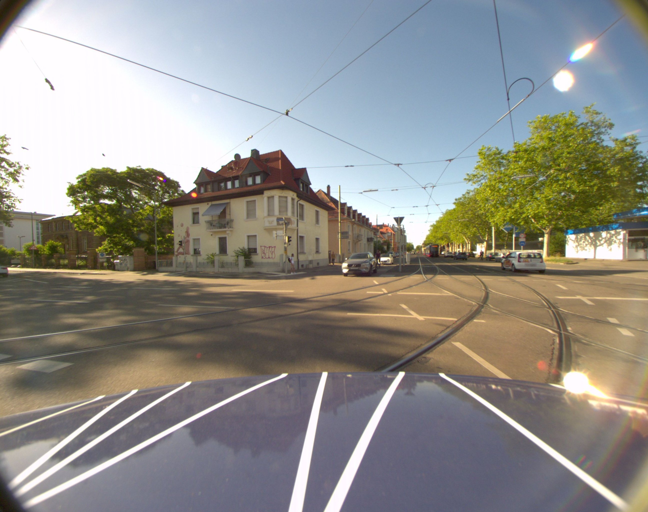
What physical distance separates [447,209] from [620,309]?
80.3 m

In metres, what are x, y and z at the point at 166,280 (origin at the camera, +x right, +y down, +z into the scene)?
(-11.38, 1.58, 16.33)

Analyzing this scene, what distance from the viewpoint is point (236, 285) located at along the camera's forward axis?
1284 cm

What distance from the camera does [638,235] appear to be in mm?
23245

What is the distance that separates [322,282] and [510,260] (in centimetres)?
1412

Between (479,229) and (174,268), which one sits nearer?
(174,268)

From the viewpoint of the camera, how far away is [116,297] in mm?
9532

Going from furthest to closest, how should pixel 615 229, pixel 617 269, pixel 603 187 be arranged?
pixel 615 229 → pixel 603 187 → pixel 617 269

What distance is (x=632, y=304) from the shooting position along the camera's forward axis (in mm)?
6187

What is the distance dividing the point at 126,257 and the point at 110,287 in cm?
1548

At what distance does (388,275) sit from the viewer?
1479cm

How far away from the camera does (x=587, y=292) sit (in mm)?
7940

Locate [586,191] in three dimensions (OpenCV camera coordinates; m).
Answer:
(26.26, -6.79, 22.91)

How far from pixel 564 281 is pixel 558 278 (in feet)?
4.36

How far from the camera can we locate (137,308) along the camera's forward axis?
7300mm

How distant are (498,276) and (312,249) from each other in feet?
56.3

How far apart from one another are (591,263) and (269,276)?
31366 mm

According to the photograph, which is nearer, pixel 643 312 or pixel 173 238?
pixel 643 312

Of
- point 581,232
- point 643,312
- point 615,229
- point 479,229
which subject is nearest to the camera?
point 643,312

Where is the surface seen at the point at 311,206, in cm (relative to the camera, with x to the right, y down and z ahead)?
(-151, -590, 2565)

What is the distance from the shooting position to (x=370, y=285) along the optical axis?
405 inches

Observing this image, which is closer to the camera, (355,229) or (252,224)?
(252,224)

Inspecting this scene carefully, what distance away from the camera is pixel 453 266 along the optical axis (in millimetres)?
22033
